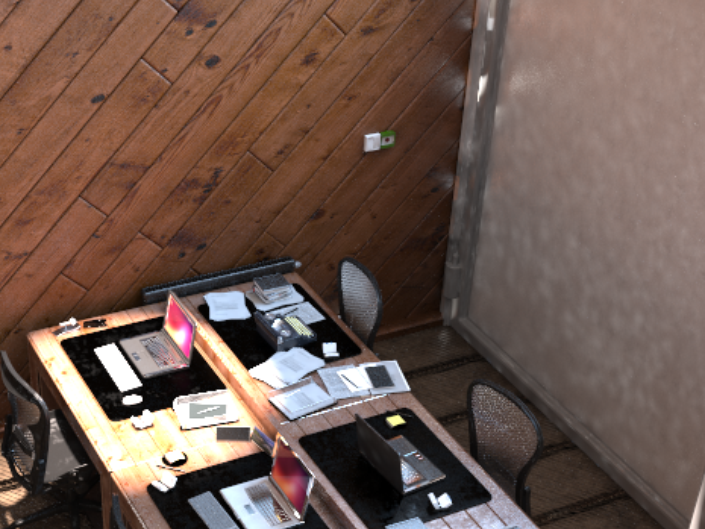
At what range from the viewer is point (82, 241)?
7690 mm

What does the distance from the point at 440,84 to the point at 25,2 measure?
8.83 ft

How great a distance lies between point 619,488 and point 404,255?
2124mm

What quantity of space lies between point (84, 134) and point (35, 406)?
158 cm

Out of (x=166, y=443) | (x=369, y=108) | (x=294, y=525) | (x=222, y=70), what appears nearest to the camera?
(x=294, y=525)

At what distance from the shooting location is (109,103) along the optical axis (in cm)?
737

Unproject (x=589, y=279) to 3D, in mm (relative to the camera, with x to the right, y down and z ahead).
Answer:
(1385, 94, 7950)

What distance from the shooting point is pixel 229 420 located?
7047mm

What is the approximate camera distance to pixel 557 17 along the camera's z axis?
7.76 metres

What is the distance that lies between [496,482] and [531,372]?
5.32 feet

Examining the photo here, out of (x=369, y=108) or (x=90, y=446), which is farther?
(x=369, y=108)

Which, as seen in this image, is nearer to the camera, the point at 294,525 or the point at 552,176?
the point at 294,525

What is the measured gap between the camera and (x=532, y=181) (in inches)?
325

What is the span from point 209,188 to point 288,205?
0.57 meters

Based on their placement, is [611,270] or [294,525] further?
[611,270]

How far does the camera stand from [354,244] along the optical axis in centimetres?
870

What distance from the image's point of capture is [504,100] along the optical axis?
27.5ft

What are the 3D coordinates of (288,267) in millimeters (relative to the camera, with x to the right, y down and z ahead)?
(-398, 22, 8413)

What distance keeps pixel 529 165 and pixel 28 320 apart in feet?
10.3

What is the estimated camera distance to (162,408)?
711cm

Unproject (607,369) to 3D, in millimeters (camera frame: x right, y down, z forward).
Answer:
(1501, 620, 7953)

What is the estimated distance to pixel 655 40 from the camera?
7.07m

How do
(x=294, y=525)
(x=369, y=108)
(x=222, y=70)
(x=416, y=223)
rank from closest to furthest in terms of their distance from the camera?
(x=294, y=525) → (x=222, y=70) → (x=369, y=108) → (x=416, y=223)
